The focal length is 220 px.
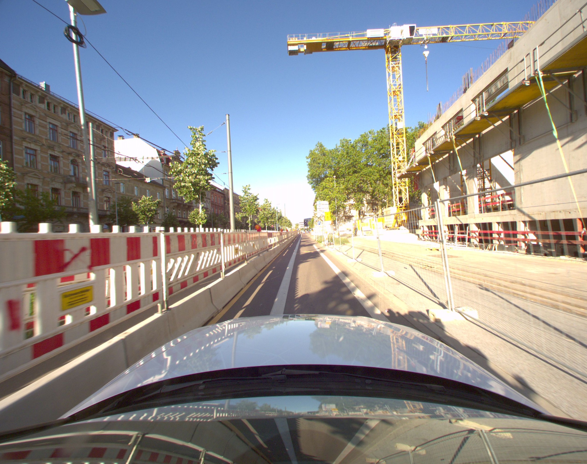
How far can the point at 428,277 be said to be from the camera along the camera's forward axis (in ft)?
21.6

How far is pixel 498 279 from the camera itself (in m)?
5.50

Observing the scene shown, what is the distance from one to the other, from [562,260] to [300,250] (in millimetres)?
14710

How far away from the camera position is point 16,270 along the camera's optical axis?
4.77 feet

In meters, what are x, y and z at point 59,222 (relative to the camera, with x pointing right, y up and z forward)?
(-23.95, 0.84, 22.12)

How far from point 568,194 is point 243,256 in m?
14.4

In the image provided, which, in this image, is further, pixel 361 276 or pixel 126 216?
pixel 126 216

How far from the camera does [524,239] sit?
12223 millimetres

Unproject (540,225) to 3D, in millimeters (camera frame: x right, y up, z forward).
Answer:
(13525, 302, 12225)

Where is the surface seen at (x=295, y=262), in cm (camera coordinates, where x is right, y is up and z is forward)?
(-13, -159, 1126)

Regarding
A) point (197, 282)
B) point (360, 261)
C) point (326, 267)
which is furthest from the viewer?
point (360, 261)

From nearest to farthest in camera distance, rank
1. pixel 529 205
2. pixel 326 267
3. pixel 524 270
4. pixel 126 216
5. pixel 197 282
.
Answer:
pixel 197 282
pixel 524 270
pixel 326 267
pixel 529 205
pixel 126 216

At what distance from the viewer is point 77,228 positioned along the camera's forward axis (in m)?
29.1

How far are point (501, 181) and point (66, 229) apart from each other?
170 feet

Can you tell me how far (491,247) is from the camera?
44.3ft

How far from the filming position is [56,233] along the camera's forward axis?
87.6 feet

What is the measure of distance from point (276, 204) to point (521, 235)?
31443mm

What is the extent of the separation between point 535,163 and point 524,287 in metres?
11.0

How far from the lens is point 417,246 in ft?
50.5

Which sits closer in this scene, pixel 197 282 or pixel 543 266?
pixel 197 282

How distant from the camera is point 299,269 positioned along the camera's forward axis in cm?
921

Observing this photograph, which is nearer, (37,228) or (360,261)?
(360,261)

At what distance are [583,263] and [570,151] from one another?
6.17 meters
